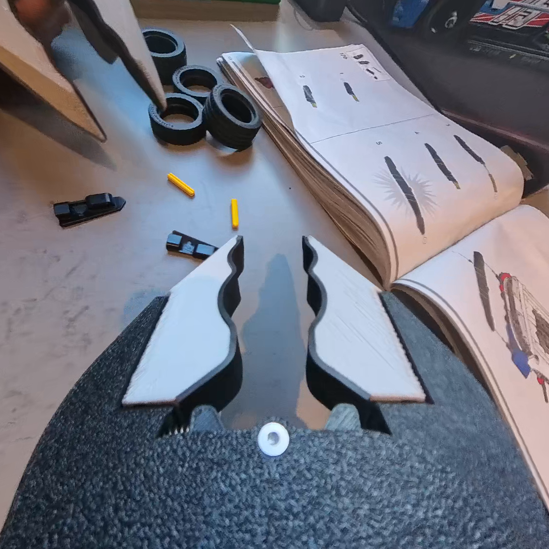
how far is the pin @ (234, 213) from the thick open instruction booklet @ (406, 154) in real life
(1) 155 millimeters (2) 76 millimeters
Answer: 1
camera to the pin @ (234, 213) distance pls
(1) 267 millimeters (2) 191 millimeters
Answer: 2
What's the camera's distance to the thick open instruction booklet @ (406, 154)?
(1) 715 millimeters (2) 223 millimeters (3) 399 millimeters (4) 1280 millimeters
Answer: 2
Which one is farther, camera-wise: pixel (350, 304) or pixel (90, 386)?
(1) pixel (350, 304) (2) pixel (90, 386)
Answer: 1
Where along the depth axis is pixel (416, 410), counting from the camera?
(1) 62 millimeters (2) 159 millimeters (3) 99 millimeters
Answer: 1
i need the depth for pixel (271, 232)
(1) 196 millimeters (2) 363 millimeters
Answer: 1
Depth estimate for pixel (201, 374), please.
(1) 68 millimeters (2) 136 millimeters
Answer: 1
